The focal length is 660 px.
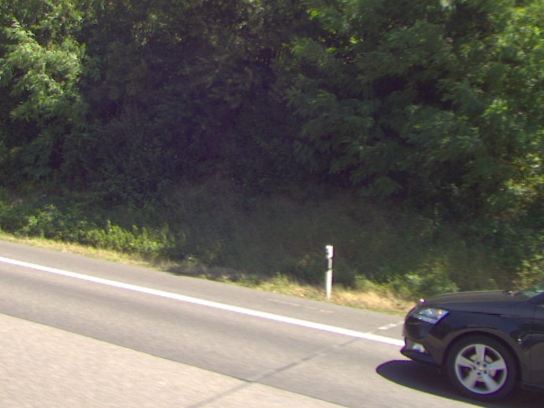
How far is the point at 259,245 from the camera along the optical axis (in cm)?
1710

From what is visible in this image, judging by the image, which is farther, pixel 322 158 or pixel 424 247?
pixel 322 158

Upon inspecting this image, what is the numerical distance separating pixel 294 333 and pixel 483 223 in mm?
9835

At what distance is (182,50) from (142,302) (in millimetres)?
14055

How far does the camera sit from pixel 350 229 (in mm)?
17278

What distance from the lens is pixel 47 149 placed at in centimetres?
2186

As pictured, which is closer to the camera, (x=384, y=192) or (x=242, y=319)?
(x=242, y=319)

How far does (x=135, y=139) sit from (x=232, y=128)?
10.00 feet

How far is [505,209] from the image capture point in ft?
56.0

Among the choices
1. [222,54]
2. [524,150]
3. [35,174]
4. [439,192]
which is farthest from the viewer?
[35,174]

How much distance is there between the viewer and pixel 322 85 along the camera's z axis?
19002mm

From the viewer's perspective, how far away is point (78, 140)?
71.0ft

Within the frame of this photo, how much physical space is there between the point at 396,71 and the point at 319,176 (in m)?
3.84

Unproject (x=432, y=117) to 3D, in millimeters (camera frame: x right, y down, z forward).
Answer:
(3754, -1992, 16488)

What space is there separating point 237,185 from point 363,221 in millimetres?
4256

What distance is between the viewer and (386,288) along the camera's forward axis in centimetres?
1491

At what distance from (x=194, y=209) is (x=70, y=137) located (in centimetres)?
609

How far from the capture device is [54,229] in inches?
716

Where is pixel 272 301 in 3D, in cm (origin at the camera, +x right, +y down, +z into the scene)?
(-2, 167, 1186)

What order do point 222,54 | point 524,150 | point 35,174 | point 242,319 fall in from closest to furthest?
point 242,319 < point 524,150 < point 222,54 < point 35,174

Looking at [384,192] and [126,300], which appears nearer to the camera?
[126,300]

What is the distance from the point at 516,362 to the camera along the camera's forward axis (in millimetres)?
6499

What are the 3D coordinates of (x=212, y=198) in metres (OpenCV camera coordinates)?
(-1.72, -0.13, 18.91)
